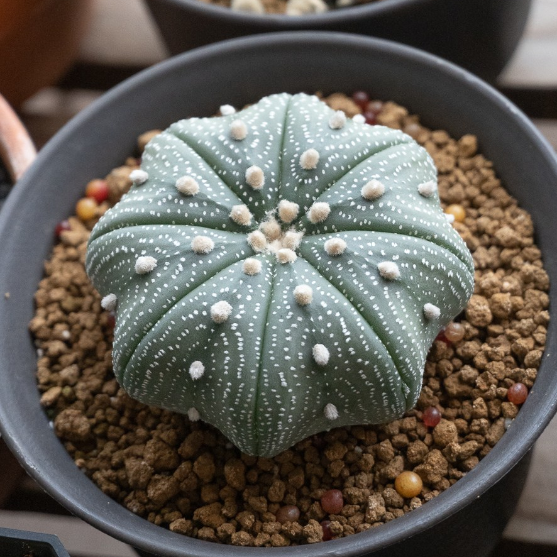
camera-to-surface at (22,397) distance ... 22.6 cm.
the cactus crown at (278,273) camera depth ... 19.6 cm.
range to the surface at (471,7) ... 25.5 cm.
